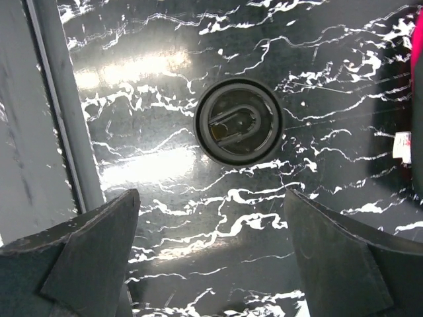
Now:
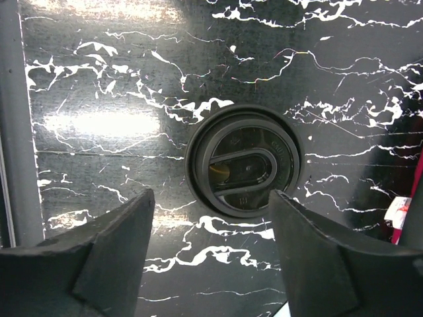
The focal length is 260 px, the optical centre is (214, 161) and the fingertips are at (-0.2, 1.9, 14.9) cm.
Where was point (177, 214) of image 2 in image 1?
[209, 192]
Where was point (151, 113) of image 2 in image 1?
[171, 116]
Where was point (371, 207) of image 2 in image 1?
[381, 152]
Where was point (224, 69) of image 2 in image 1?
[217, 69]
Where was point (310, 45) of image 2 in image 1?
[281, 32]
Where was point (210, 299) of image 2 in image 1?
[255, 266]
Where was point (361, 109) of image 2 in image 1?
[341, 69]
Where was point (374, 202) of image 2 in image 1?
[383, 147]
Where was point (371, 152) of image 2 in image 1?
[364, 103]
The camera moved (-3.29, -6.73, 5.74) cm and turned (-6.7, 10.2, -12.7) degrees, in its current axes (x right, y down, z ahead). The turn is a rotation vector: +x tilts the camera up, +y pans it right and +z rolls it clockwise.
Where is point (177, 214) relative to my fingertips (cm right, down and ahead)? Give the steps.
Same point in image 1: (209, 192)
Lens distortion: small
Without the rotation = (209, 192) rotated by (6.7, -10.2, 12.7) degrees = (159, 155)
Parallax in y = 155 - 214 = -59 px
Pixels from centre = 155 - 161 = -6 px
Depth = (focal length * move down - pixels from centre * move ahead) / parallax = (260 * (-6.73) - (-6) * 5.74) / (-59) = (-1749.8 - (-34.44)) / (-59) = -1715.36 / (-59) = 29.1 cm
Right of the camera ≈ -4.1 cm
Down from the camera ≈ 6.1 cm
From the fingertips = (right, down, depth) - fingertips = (-4.1, 6.1, 29.1) - (-0.2, 1.9, 14.9) = (-3.9, 4.2, 14.2) cm
Would closing now pinch that exact spot? no
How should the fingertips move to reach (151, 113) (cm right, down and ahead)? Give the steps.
Same point in image 1: (171, 116)
Lens distortion: small
Without the rotation = (171, 116) rotated by (6.7, -10.2, 12.7) degrees = (135, 67)
Parallax in y = 67 - 113 = -46 px
Pixels from centre = 67 - 161 = -94 px
Depth = (focal length * move down - pixels from centre * move ahead) / parallax = (260 * (-6.73) - (-94) * 5.74) / (-46) = (-1749.8 - (-539.56)) / (-46) = -1210.24 / (-46) = 26.3 cm
Right of the camera = (x - centre x) * depth / focal length = (151 - 214) * 26.3 / 260 = -6.4 cm
Down from the camera = (y - centre y) * depth / focal length = (113 - 161) * 26.3 / 260 = -4.9 cm
From the fingertips = (right, down, depth) - fingertips = (-6.4, -4.9, 26.3) - (-0.2, 1.9, 14.9) = (-6.2, -6.8, 11.4) cm
Would closing now pinch that exact spot? no
